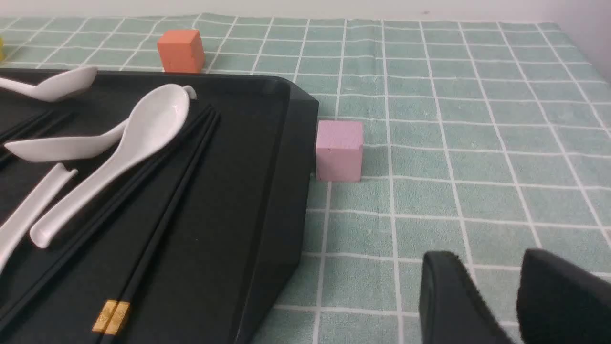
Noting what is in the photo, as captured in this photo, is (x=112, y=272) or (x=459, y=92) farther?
(x=459, y=92)

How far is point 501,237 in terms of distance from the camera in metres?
0.32

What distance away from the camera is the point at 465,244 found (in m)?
0.31

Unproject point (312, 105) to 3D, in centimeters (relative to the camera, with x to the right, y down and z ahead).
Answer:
(-0.2, -7.0, 40.9)

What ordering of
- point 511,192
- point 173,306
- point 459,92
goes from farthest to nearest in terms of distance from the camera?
1. point 459,92
2. point 511,192
3. point 173,306

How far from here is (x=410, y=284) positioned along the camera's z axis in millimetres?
289

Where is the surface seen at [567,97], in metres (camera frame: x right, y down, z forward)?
(0.265, -0.087, 0.457)

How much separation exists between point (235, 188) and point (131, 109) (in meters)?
0.18

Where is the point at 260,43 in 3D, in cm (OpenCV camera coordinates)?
(-7.2, -18.3, 58.1)

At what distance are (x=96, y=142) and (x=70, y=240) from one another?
0.323 feet

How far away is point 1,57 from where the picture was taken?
1.986 ft

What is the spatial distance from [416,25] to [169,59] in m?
0.34

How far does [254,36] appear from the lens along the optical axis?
1.962 feet

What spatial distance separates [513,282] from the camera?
0.947 feet

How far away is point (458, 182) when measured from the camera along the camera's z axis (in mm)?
364

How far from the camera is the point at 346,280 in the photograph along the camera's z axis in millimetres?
294

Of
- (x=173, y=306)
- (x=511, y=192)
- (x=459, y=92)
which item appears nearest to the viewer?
(x=173, y=306)

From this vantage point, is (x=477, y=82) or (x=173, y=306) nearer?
(x=173, y=306)

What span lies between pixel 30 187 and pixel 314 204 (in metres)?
0.24

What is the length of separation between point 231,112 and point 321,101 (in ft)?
0.32

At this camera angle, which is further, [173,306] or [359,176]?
[359,176]

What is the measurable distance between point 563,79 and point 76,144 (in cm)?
49.8

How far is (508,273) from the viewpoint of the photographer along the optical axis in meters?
0.29
